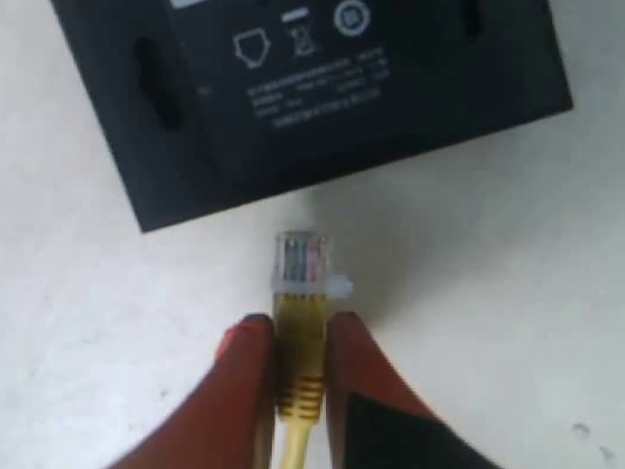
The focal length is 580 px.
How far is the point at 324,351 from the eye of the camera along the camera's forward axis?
11.5cm

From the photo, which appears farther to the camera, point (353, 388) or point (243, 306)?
point (243, 306)

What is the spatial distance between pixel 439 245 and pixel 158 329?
69 millimetres

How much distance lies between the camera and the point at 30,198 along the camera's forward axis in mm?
131

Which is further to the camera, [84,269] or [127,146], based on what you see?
[84,269]

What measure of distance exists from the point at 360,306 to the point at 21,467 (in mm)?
95

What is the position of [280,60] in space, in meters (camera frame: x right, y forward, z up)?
(-0.005, 0.098, 0.030)

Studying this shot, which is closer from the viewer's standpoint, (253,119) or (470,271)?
(253,119)

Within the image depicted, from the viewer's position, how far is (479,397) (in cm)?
14.0

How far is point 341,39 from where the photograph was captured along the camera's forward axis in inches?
3.83

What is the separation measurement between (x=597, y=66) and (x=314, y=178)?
66 millimetres

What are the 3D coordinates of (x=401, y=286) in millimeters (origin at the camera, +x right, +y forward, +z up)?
(20, 134, -12)

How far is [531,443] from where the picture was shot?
14.3cm

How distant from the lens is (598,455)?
143 millimetres

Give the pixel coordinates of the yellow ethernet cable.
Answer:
(294, 453)

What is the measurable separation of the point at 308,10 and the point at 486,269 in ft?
0.232

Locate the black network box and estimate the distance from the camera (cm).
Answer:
(298, 76), 9.9 cm

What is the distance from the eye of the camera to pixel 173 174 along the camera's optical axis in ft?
0.343

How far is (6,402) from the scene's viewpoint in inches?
5.68
